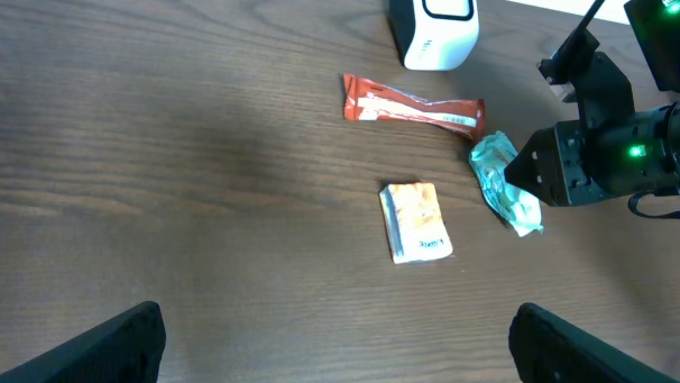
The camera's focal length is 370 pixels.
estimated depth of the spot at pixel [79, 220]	0.29 meters
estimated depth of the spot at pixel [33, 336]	0.25 meters
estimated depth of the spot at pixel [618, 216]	0.47 meters
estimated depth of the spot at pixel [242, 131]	0.36 meters
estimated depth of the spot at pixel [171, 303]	0.28 meters
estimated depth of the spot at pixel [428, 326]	0.34 meters
